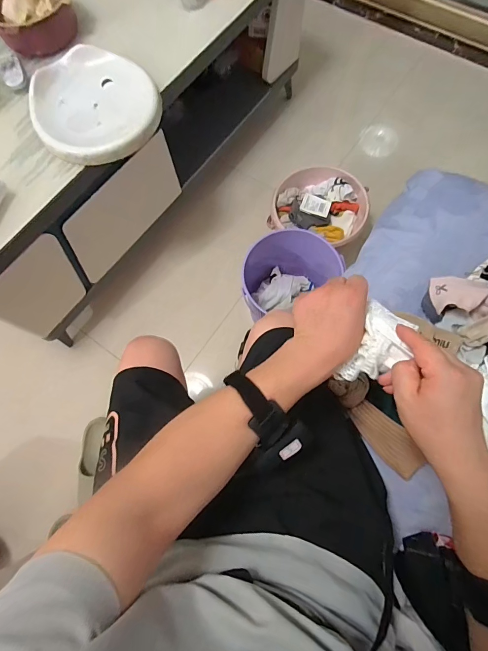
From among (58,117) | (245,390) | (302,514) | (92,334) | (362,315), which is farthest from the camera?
(92,334)

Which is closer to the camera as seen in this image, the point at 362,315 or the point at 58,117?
the point at 362,315

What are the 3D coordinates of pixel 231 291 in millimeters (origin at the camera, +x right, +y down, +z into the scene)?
(-43, -116, 1161)

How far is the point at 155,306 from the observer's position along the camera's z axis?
1.215 metres

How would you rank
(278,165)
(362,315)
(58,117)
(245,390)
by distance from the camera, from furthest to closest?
(278,165) → (58,117) → (362,315) → (245,390)

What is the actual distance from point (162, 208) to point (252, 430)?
0.866 metres

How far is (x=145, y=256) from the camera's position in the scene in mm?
1191

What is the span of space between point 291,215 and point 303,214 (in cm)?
3.9

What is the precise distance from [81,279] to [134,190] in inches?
11.10

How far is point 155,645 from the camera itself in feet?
0.773

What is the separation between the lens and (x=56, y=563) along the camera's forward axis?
22.8 centimetres

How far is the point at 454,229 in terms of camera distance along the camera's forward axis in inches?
24.46

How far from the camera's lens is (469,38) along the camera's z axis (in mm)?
1395

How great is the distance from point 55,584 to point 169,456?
0.111m

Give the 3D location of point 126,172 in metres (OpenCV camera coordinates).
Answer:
(-0.290, -0.378, 0.841)

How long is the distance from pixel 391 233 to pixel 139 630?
2.214 feet

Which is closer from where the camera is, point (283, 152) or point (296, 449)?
point (296, 449)

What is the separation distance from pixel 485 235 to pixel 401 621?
0.613 meters

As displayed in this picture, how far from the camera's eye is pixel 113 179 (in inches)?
32.40

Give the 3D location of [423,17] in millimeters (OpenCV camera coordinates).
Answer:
(752, -1294, 1424)

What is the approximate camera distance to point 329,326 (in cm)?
36.5

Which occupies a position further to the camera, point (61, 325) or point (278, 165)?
point (278, 165)

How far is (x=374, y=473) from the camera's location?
0.494 meters
